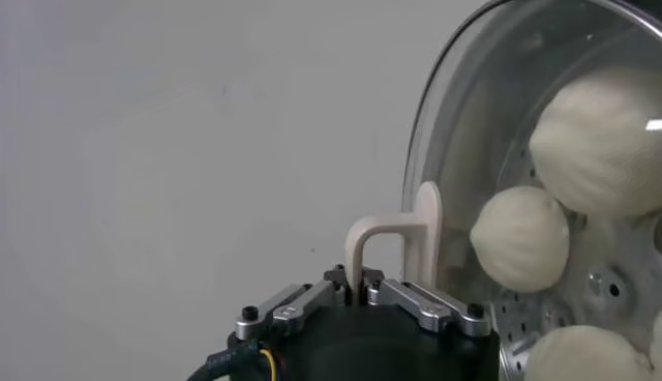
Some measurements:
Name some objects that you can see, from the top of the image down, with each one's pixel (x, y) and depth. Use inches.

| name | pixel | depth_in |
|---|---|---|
| white steamed bun | [596, 147] | 6.4 |
| white steamed bun | [520, 236] | 9.1 |
| white steamed bun | [573, 353] | 7.1 |

